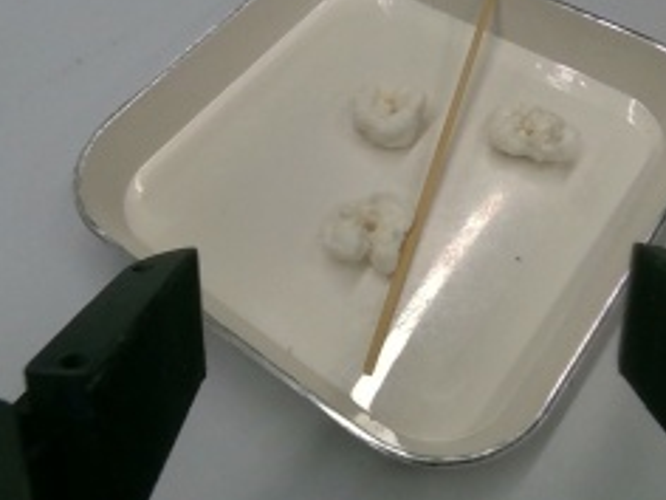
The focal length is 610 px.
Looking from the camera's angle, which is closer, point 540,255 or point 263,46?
point 540,255

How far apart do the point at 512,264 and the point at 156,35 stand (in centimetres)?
15.8

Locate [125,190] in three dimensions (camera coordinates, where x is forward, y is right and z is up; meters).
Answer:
(0.195, -0.065, 0.019)

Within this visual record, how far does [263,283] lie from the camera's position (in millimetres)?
177

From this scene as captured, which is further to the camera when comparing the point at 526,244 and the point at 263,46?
the point at 263,46

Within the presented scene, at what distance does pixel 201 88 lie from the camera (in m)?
0.208

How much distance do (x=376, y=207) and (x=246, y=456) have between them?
0.074m

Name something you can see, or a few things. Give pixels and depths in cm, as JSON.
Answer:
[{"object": "thin wooden skewer", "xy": [438, 165], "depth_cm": 19.0}]

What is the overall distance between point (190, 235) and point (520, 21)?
5.20 inches

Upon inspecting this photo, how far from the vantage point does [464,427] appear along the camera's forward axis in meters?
0.151

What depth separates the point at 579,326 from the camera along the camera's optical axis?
0.152 meters

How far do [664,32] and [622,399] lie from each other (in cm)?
13.8

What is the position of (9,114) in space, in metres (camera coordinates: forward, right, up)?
(0.221, -0.115, 0.049)

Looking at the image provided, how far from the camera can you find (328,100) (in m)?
0.208

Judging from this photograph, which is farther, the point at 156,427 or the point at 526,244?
the point at 526,244

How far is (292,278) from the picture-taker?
0.177 meters

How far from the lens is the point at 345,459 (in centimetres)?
15.3

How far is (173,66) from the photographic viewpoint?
0.198 m
